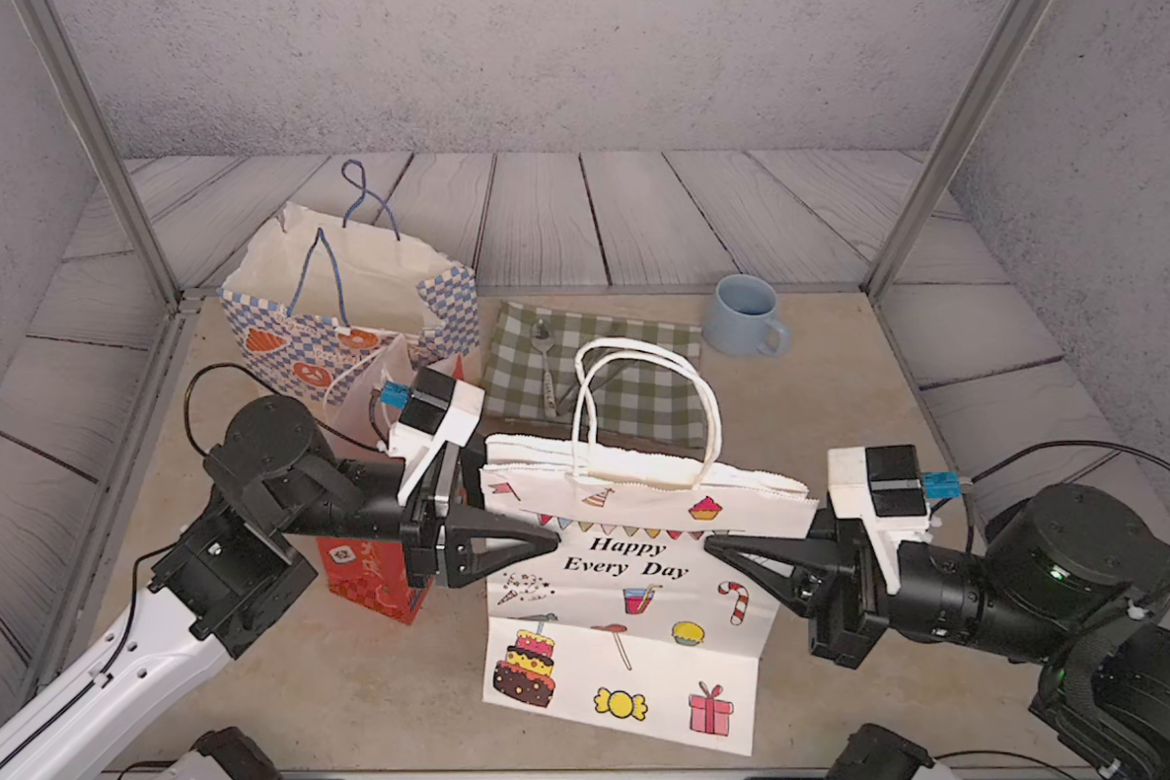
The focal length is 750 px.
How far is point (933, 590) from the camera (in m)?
0.444
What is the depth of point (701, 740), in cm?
56.7
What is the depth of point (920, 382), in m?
1.160
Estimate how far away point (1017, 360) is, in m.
0.949
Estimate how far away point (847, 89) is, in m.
1.006
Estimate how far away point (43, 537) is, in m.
0.920
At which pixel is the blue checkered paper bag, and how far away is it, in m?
(306, 293), 0.851 m
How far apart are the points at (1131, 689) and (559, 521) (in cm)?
32.3
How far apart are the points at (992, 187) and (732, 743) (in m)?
0.826
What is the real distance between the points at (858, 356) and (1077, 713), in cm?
81.3
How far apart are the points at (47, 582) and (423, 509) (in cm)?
69.2
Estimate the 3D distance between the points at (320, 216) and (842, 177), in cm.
76.8
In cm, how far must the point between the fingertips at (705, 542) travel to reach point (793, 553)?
5.7
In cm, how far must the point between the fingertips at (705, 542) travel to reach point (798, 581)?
6.1
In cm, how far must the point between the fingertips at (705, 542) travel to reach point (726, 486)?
6.4
